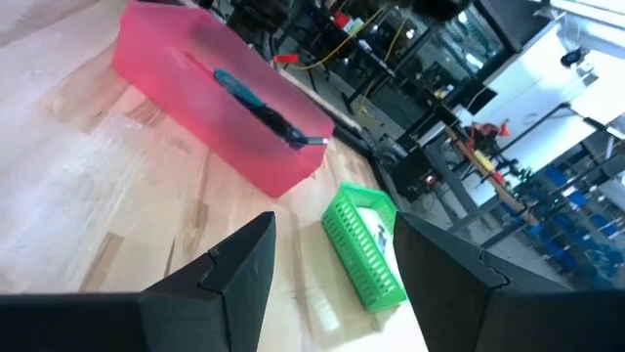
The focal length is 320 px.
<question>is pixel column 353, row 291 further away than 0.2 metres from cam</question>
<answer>yep</answer>
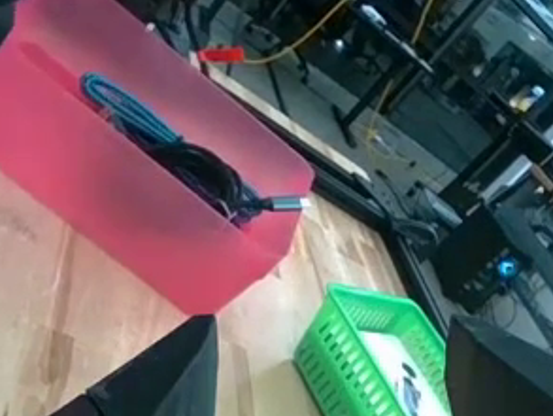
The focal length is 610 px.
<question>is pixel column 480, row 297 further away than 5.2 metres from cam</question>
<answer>nope</answer>
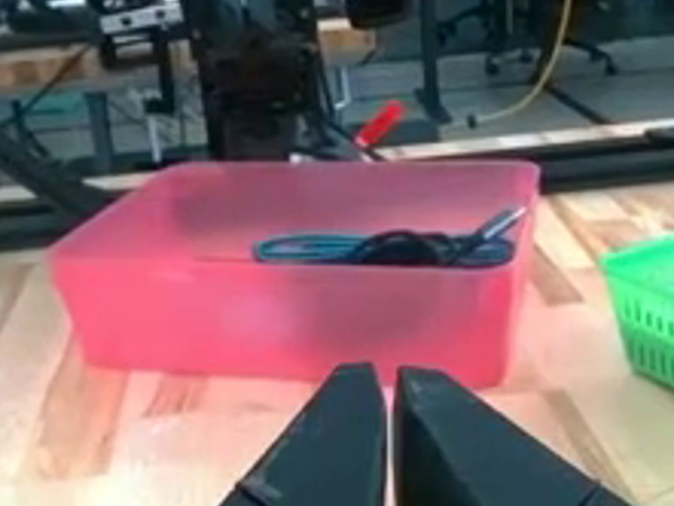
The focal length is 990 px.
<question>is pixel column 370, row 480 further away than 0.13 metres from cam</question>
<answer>nope</answer>
